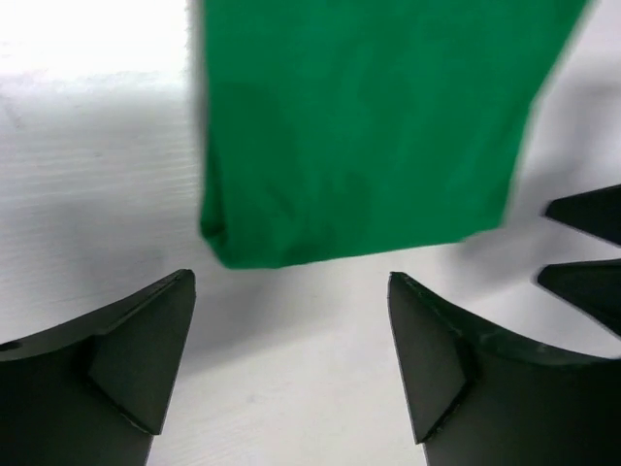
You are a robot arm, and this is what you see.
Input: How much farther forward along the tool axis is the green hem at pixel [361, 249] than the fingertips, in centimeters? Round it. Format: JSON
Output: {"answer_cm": 5}
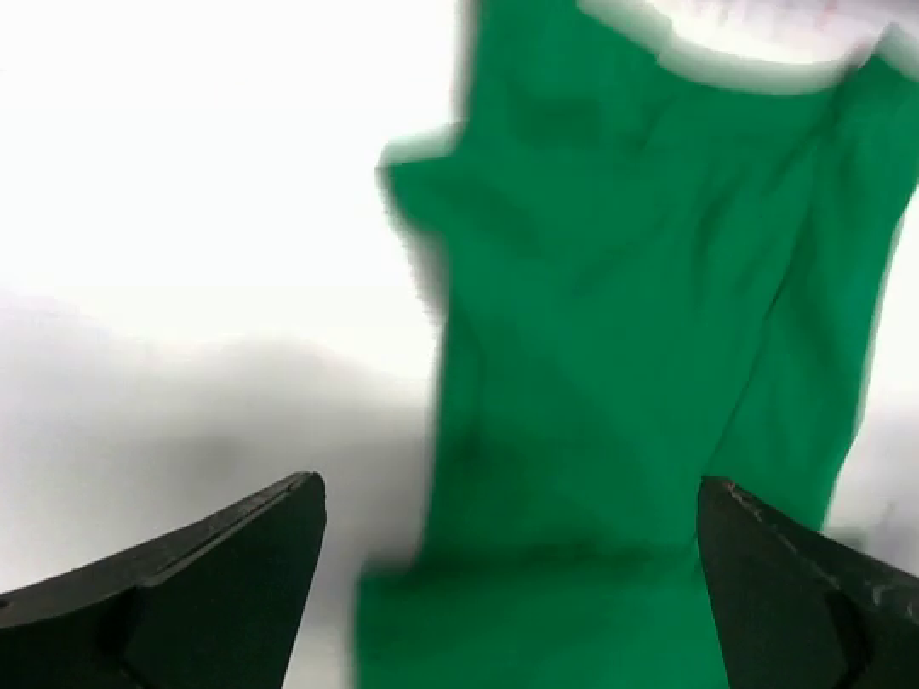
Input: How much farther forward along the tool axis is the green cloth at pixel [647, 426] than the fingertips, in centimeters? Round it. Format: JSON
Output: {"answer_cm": 9}
